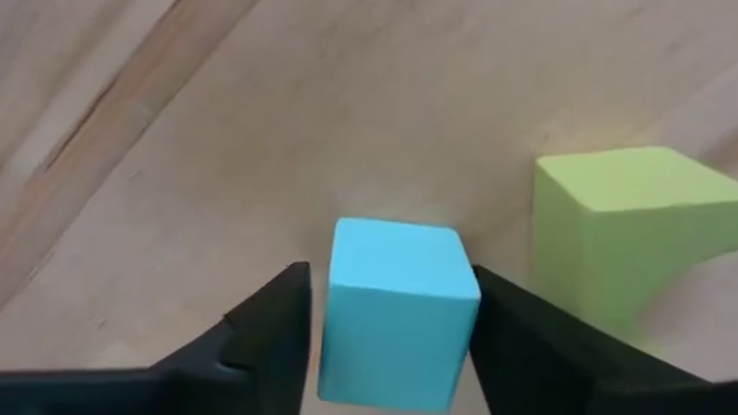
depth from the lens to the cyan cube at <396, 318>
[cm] Somewhere near 8.5 centimeters.
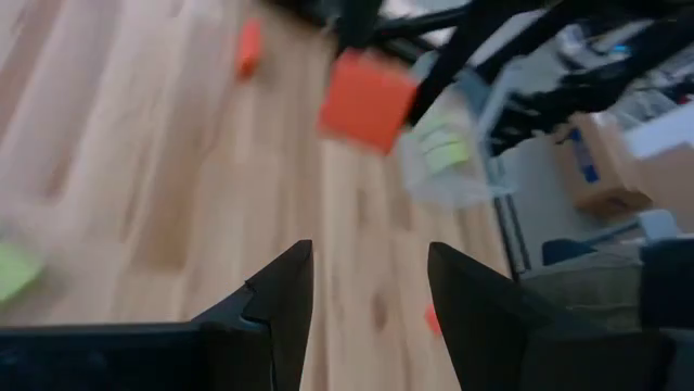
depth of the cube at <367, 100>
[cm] Somewhere near 13.1 centimeters.
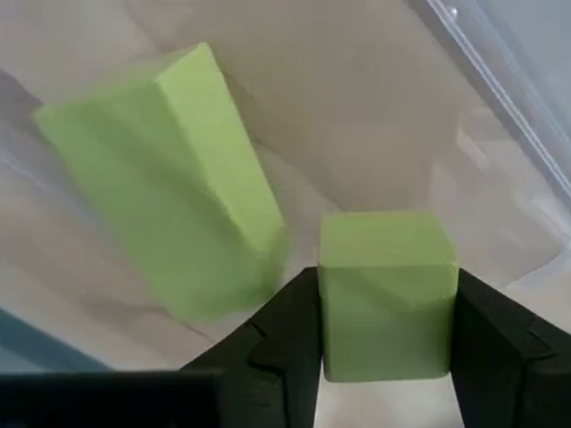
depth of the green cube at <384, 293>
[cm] Somewhere near 8.0 centimeters.
